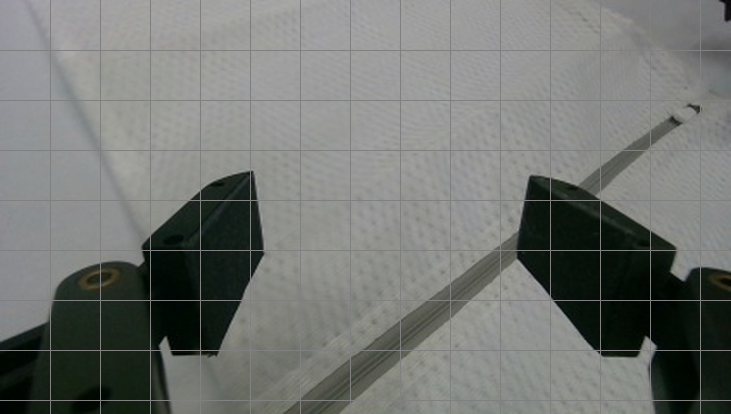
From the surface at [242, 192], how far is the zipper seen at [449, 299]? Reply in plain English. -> My estimate is 0.118 m.
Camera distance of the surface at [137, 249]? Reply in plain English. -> 0.168 m, roughly.
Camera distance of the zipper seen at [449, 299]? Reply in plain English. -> The zipper seen at [449, 299] sits about 0.175 m away.
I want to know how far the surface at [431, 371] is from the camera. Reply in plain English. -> Close to 0.158 m.
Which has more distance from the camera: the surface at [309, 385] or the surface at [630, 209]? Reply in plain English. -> It would be the surface at [630, 209].
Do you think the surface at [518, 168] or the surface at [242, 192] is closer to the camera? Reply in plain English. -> The surface at [242, 192], it seems.
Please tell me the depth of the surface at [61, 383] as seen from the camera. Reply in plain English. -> It's roughly 0.048 m from the lens.
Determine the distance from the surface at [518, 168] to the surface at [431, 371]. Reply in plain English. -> Around 0.129 m.
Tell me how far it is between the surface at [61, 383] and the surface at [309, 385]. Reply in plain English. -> About 0.113 m.
